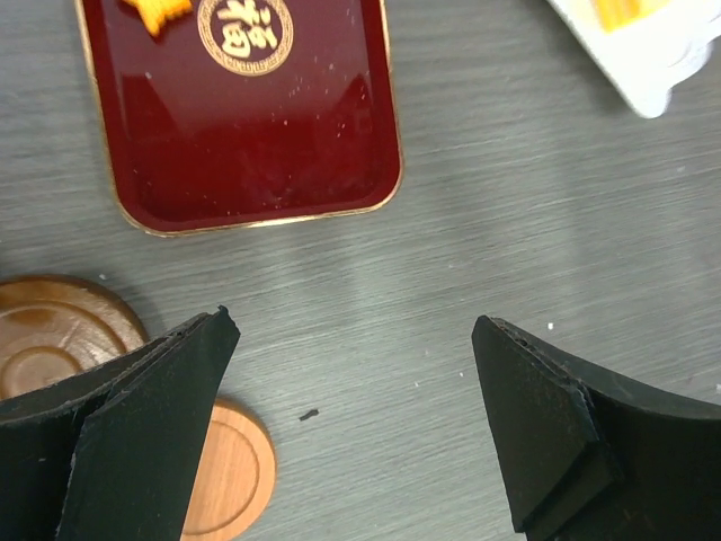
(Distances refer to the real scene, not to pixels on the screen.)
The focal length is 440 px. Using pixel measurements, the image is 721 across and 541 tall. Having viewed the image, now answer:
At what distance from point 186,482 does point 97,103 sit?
0.21m

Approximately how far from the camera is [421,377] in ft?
1.01

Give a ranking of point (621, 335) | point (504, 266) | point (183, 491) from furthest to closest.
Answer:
point (621, 335) > point (504, 266) > point (183, 491)

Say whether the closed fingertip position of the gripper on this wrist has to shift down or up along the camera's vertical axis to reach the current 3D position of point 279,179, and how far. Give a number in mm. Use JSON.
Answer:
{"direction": "up", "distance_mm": 76}

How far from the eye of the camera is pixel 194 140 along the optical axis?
0.850 ft

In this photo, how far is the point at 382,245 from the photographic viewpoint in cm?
29.5

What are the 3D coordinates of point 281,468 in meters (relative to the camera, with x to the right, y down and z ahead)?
(-0.052, 0.127, 0.285)

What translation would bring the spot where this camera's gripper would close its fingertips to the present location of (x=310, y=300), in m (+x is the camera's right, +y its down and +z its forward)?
(-0.030, -0.001, 0.135)

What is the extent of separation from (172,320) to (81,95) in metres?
0.14

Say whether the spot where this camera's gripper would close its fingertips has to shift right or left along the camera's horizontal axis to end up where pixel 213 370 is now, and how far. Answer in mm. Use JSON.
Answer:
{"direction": "left", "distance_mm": 43}

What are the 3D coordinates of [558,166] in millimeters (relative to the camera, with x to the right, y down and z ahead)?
(146, -79, 328)

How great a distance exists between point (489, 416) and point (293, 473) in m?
0.20

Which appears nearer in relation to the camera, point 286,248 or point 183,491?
point 183,491

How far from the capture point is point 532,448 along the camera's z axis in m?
0.10

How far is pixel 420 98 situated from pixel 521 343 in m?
0.23

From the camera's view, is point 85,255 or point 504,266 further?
point 504,266

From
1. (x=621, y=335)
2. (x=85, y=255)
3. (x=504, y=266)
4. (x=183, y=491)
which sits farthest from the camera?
(x=621, y=335)

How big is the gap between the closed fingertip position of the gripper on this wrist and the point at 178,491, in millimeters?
69

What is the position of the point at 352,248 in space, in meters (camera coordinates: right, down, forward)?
(-0.006, -0.016, 0.289)

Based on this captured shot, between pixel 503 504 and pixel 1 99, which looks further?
pixel 503 504

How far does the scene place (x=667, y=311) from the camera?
363 mm

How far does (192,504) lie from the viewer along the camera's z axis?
0.26 meters

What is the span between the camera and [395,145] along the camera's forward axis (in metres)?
0.28

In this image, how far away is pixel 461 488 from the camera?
12.63 inches

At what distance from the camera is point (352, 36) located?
28.0 centimetres

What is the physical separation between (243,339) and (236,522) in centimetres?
10.9

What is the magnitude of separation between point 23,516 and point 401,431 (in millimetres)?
267
